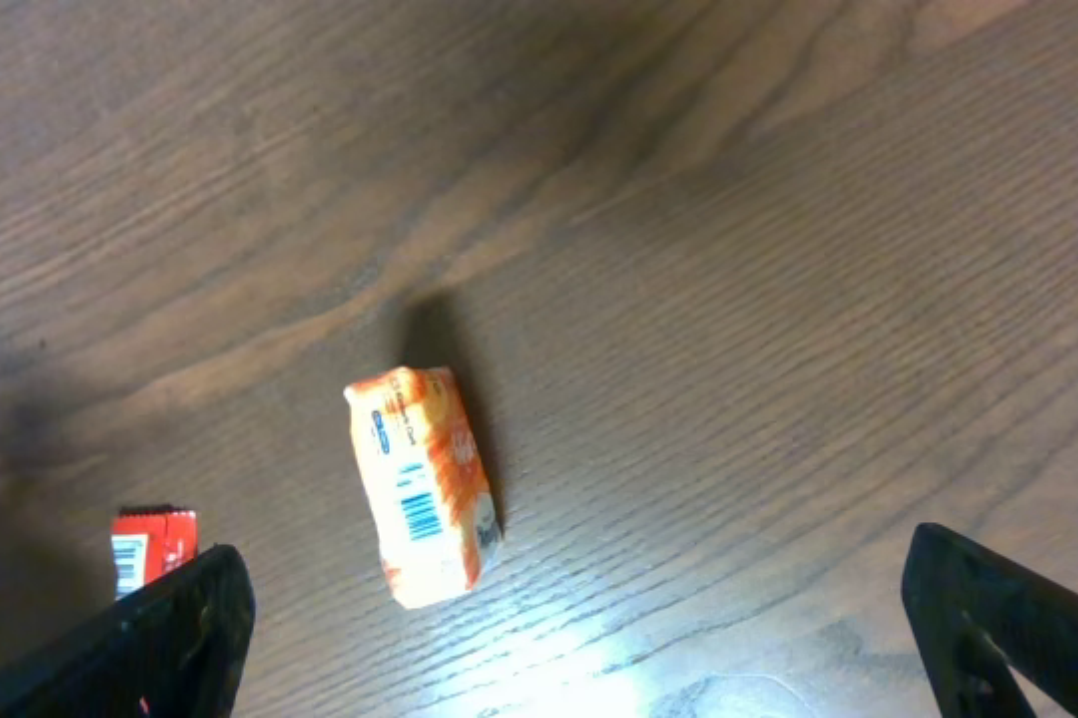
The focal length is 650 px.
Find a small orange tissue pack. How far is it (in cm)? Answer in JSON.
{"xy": [424, 479], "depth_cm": 20.5}
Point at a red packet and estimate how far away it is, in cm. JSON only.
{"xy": [154, 531], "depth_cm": 26.7}
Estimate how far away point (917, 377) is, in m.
0.24
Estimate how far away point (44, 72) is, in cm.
27.6
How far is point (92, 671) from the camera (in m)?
0.07
